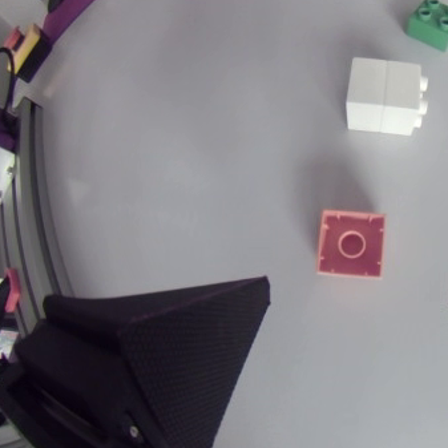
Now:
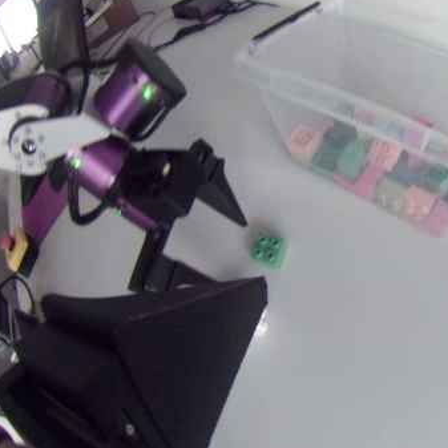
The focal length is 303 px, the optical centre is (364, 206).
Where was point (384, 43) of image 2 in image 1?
out of view
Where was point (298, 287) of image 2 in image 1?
out of view
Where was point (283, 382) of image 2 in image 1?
[429, 226]
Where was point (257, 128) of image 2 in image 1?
out of view
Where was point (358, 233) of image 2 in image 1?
out of view
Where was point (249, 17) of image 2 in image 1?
out of view
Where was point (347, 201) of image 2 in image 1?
out of view
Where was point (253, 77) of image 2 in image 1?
out of view
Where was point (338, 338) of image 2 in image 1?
out of view
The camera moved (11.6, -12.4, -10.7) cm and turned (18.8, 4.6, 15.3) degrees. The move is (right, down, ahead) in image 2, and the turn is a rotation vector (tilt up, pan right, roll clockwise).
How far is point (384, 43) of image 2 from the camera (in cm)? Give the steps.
Match in image 1: out of view, so can't triangulate
Depth ~ 34.3 cm
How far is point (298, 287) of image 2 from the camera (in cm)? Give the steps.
Match in image 1: out of view, so can't triangulate
Depth ~ 32.0 cm
